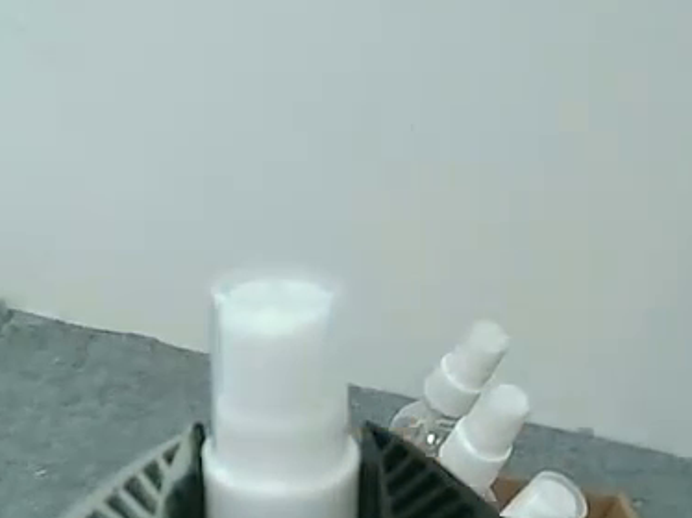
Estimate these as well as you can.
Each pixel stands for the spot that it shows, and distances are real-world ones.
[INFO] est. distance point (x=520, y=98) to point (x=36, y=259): 36.1cm
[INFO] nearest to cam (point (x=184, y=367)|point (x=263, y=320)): point (x=263, y=320)
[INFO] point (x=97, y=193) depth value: 59.0cm
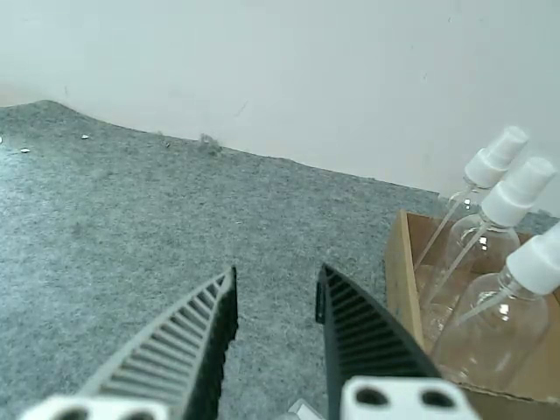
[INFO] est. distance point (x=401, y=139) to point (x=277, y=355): 34.4cm
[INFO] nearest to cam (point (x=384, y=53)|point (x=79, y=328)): point (x=79, y=328)
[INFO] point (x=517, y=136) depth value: 27.0cm
